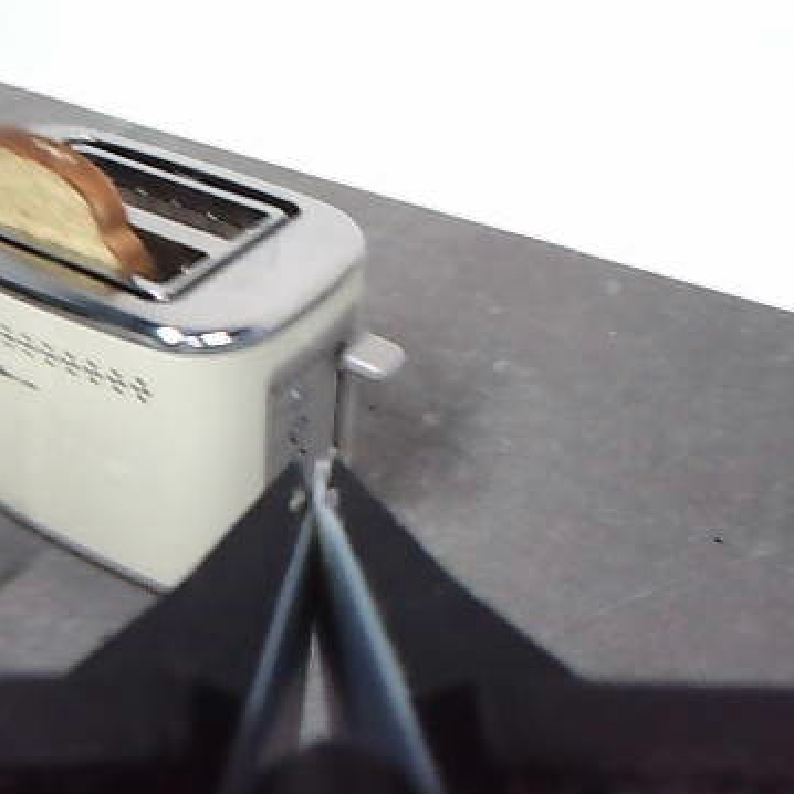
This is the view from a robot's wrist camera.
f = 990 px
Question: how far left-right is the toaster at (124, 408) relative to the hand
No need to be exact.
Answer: Best guess: 9 centimeters left.

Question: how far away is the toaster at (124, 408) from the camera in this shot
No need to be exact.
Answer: It's about 45 centimeters away.

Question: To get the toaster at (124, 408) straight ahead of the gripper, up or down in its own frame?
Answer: It's down in the gripper's frame.

